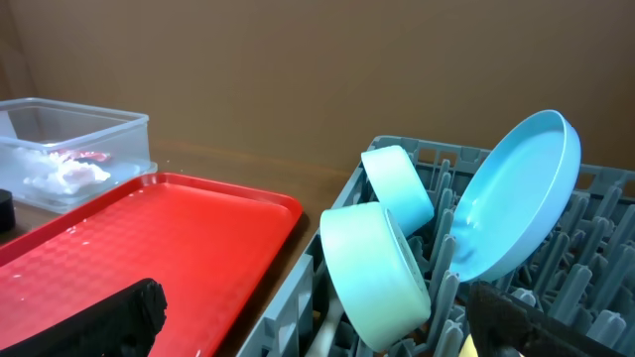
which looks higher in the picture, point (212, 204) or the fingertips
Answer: point (212, 204)
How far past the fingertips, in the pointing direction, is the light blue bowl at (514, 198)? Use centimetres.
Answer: 23.0
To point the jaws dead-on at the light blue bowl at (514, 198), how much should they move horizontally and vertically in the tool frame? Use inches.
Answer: right 8.3 / down 3.6
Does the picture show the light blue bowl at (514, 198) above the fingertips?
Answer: yes
